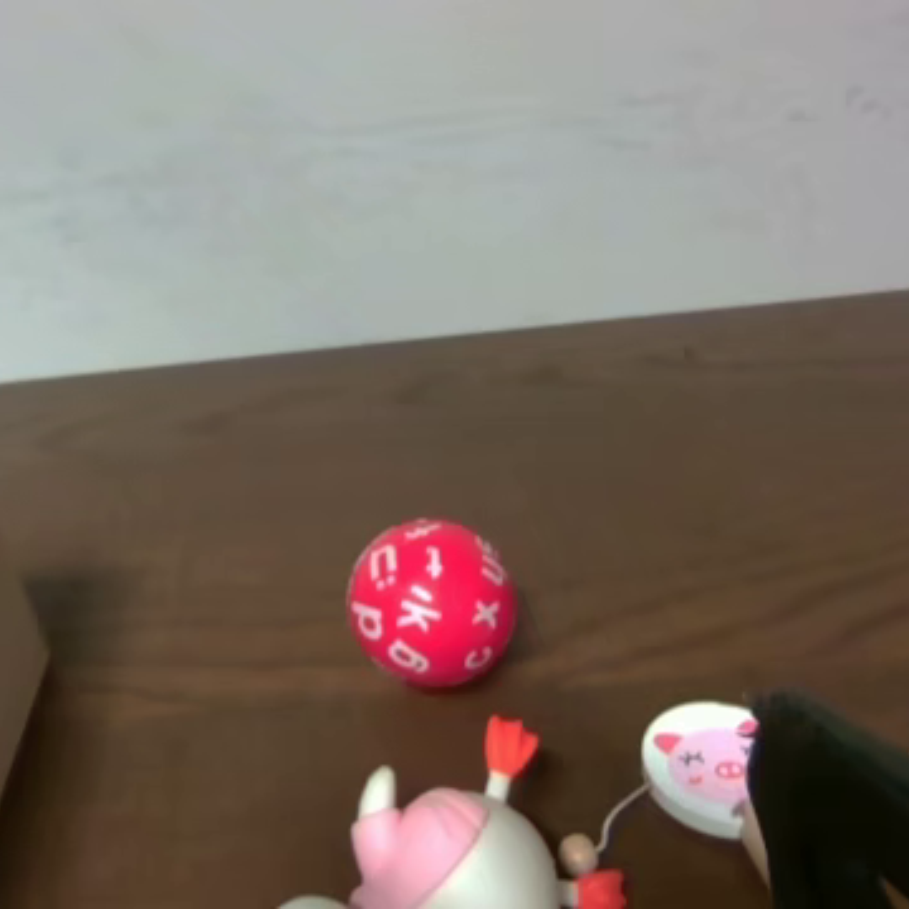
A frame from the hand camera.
The lateral shift required before the jaws line up with the red ball near (430, 589) is 1 inch to the right.
The approach depth from the fingertips to the red ball near (430, 589) is about 7 inches.
